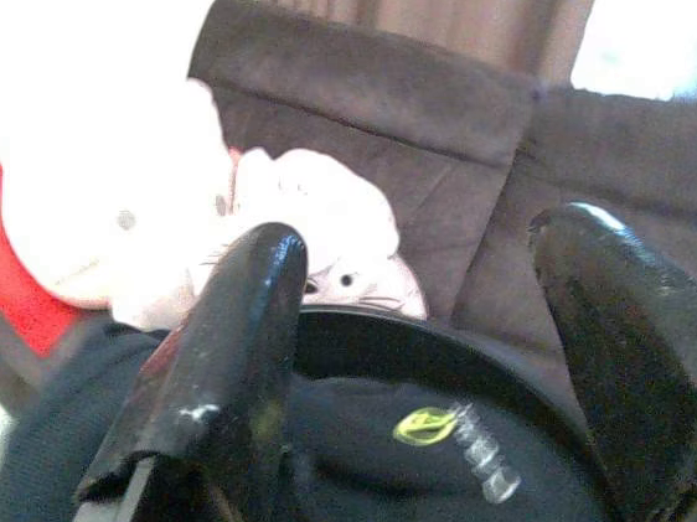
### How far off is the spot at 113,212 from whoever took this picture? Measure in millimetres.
771

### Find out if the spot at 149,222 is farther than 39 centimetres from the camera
Yep

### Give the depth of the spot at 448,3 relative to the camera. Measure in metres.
1.229

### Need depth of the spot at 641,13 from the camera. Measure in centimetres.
105.2

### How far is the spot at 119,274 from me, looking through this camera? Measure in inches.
30.5

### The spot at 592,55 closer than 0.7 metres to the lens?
Nope

